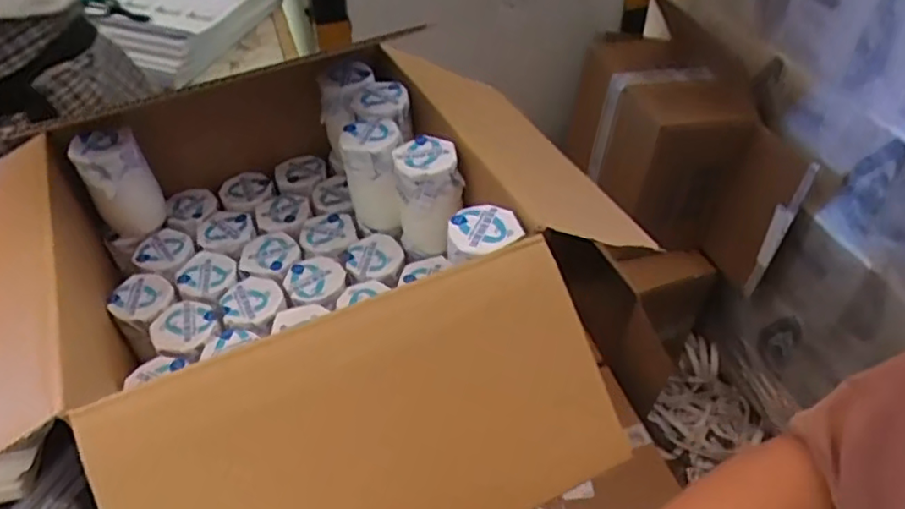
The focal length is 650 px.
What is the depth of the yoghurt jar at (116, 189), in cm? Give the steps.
Edge pixels: (90, 131), (144, 237)
Real size ≈ 11.0 cm
Apparent size = √((144 - 90)² + (237 - 131)²) = 119 px
Distance = focal length × real size / apparent size = 650 × 11.0 / 119 = 60.1 cm
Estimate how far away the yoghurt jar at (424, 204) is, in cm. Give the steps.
Edge pixels: (424, 134), (437, 255)
Real size ≈ 10.7 cm
Apparent size = √((437 - 424)² + (255 - 134)²) = 122 px
Distance = focal length × real size / apparent size = 650 × 10.7 / 122 = 57.0 cm
